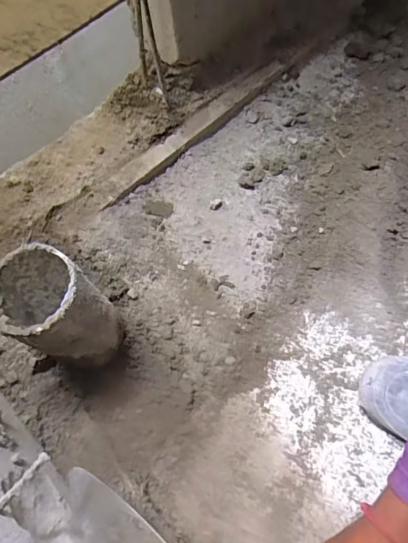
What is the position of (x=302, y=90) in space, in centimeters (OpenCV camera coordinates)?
(17.0, -31.2, 71.8)

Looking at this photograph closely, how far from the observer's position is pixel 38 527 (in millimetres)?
358

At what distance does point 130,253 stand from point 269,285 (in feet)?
0.68

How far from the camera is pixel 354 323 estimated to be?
1.850ft

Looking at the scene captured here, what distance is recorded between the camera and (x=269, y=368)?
0.55m

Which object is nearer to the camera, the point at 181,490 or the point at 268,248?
the point at 181,490

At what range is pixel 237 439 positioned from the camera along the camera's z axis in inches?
20.41

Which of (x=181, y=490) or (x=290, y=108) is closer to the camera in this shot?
(x=181, y=490)

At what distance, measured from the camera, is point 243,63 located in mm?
709

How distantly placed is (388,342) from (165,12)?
0.55 m

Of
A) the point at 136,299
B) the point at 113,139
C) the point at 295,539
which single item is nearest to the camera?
the point at 295,539

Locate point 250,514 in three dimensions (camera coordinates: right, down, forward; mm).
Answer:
(51, 270, 485)

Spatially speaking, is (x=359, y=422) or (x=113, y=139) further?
(x=113, y=139)

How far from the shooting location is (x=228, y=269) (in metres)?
0.60

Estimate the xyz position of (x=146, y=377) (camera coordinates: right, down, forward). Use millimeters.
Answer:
(-72, 133, 540)

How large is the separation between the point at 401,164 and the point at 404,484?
453 mm

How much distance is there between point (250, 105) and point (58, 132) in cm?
141.3

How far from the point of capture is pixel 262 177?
655 mm

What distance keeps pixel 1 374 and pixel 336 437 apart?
1.314 feet

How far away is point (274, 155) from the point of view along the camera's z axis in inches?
26.36

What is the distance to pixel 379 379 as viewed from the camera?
19.50 inches

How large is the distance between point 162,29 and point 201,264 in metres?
0.36

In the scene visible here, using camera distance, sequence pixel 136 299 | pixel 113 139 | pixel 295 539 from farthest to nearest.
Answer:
pixel 113 139, pixel 136 299, pixel 295 539
